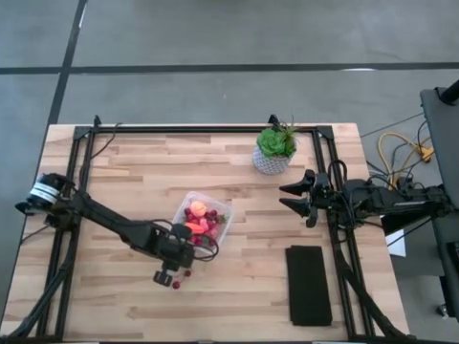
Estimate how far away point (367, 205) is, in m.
0.794
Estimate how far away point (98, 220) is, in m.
0.698
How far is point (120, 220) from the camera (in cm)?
73.4
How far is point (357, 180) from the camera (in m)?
0.766
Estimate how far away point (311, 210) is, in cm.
78.9
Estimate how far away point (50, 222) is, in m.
0.901
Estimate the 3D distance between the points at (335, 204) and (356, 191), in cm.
8.4
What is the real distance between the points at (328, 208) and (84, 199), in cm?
63.6
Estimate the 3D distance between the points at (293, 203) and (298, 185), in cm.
6.6
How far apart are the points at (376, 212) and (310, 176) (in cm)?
19.1
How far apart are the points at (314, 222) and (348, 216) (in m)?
0.180
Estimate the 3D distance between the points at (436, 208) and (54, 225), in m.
1.113
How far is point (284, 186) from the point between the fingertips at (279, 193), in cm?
2.7
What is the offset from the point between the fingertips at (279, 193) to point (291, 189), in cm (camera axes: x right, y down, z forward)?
3.8, -1.0, 1.4
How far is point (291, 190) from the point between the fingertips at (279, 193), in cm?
4.2
